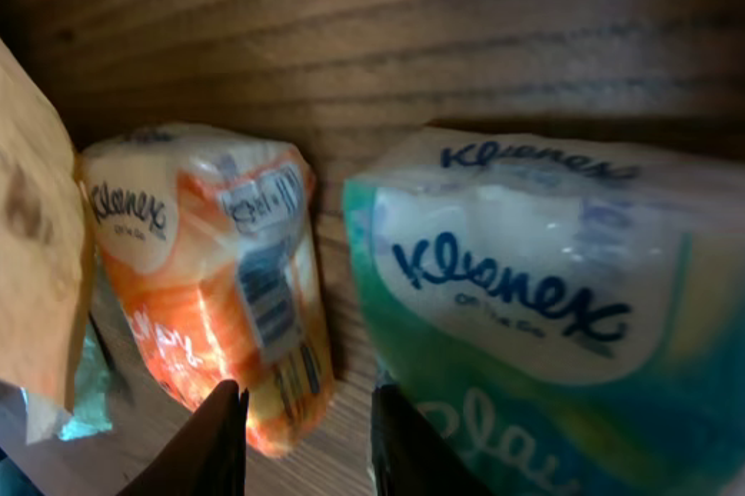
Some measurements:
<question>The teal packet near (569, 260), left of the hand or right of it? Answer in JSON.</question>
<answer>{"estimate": "right"}</answer>
